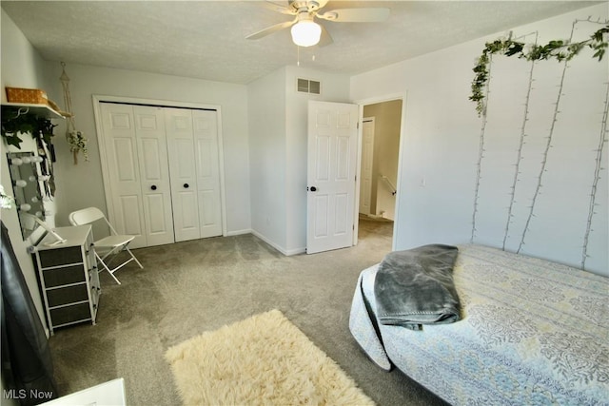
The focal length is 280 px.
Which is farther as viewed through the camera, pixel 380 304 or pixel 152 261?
pixel 152 261

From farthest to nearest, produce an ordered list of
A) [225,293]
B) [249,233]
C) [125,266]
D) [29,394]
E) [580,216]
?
[249,233] → [125,266] → [225,293] → [580,216] → [29,394]

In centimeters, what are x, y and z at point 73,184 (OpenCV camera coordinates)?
(-290, -23, 356)

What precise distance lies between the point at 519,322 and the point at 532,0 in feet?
6.87

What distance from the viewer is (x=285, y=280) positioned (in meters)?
3.10

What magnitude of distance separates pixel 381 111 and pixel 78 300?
566cm

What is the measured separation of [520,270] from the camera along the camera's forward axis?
1983mm

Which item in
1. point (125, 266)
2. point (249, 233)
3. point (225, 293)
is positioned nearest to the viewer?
point (225, 293)

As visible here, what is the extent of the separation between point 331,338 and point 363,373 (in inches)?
15.0

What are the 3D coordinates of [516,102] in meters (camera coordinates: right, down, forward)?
(1.77, -0.84, 2.36)

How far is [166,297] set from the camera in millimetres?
2750

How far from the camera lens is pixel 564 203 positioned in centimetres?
218

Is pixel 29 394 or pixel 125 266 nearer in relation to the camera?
pixel 29 394

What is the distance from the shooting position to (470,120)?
2.68 metres

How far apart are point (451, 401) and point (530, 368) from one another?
1.54 ft

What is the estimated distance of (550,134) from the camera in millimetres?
2205

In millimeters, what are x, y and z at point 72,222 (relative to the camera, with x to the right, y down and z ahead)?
(-2363, 194, 2887)

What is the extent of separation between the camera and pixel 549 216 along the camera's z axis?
2.27 m

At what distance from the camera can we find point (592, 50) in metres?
1.99

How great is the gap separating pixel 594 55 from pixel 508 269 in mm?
1607

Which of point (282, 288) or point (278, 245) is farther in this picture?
point (278, 245)

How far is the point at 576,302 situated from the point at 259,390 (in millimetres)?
1857

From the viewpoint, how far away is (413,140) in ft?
10.6
